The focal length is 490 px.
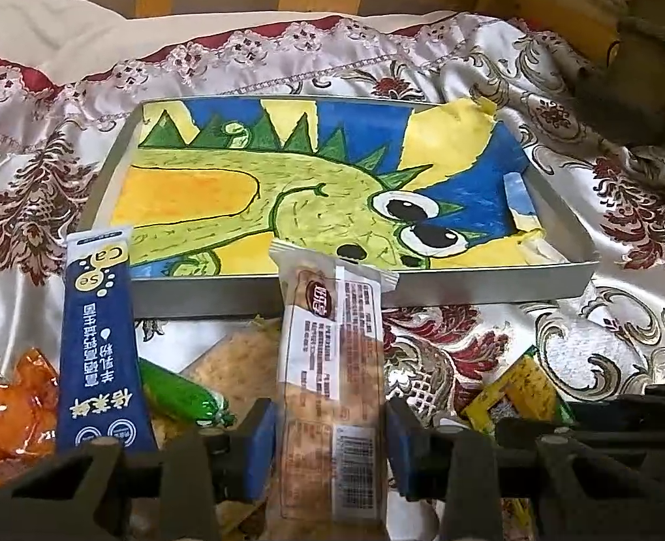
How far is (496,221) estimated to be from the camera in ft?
1.258

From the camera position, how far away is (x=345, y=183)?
40.6 centimetres

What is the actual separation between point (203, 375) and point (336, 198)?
8.26 inches

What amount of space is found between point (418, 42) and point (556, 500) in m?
0.632

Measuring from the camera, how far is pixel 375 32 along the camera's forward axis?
21.84 inches

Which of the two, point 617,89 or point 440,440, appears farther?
point 617,89

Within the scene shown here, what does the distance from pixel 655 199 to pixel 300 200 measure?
36.1 cm

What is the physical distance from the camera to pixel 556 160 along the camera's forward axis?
1.489ft

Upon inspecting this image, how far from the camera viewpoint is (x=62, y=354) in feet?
0.651

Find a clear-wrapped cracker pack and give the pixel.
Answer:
[326,389]

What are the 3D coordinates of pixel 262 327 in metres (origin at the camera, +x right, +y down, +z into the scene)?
(-0.036, 0.029, 0.244)

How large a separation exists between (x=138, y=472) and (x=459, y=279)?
0.241 metres

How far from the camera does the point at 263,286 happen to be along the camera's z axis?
0.888 ft

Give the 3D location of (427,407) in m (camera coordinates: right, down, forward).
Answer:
(0.054, 0.077, 0.262)

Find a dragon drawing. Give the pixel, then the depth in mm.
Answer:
[313,215], 367 mm

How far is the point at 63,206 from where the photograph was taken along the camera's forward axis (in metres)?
0.332

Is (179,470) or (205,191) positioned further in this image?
(205,191)

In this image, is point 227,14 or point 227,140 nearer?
point 227,140

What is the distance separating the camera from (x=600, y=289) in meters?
0.372
